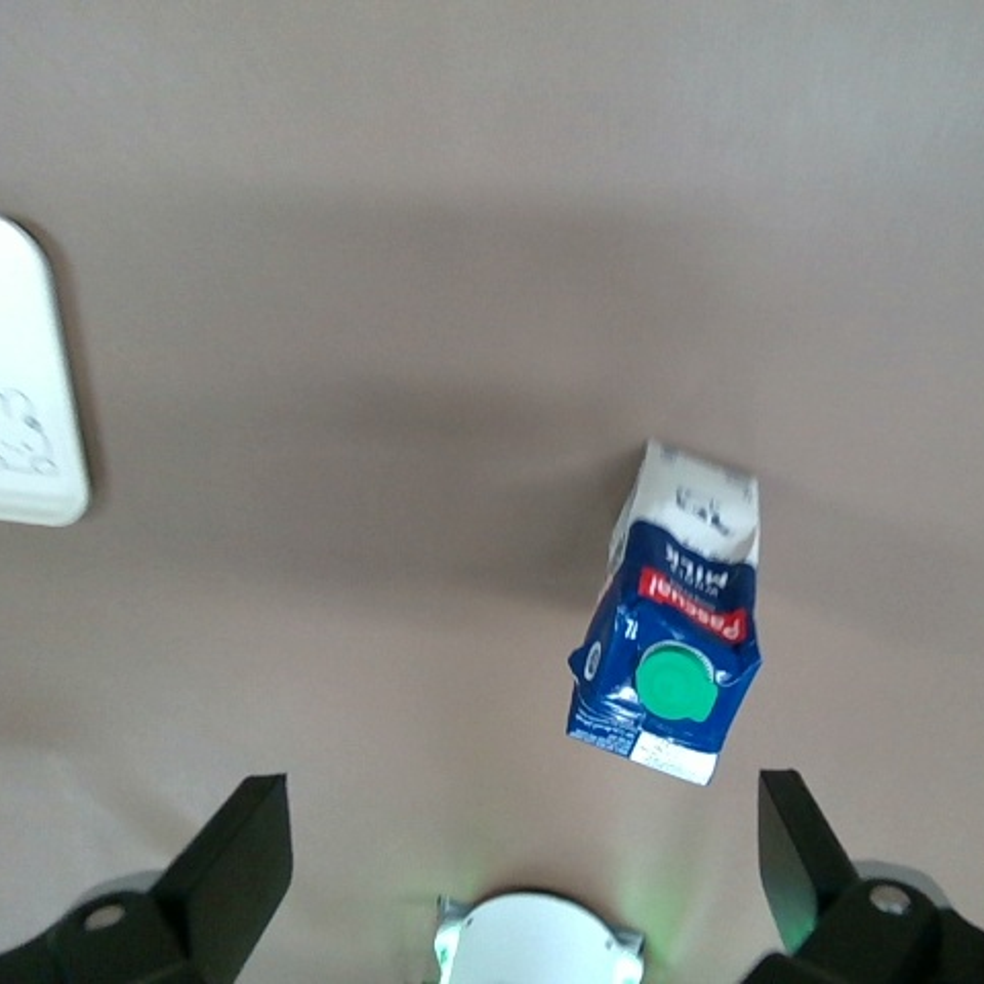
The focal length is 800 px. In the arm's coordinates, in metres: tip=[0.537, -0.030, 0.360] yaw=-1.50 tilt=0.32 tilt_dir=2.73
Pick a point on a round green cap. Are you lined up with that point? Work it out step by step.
Round green cap: at (671, 679)
Going straight down, the gripper lands at: (641, 365)
Gap right in the picture ≈ 0.029 m
Gap up in the picture ≈ -0.088 m
Picture right, in the arm's axes = (cos(yaw), sin(yaw)) = (cos(-1.50), sin(-1.50)) = (0.071, -0.997)
Picture up, in the arm's axes = (-sin(yaw), cos(yaw)) = (0.997, 0.071)
Move = gap right * picture right + gap up * picture up = 0.029 * (0.071, -0.997) + (-0.088) * (0.997, 0.071) = (-0.086, -0.035) m
New position = tip + move = (0.537, -0.030) + (-0.086, -0.035) = (0.451, -0.065) m
Distance to move = sqrt((-0.086)^2 + (-0.035)^2) = 0.093 m
Lined up (within 0.02 m)? 0.093 >= 0.02, so no
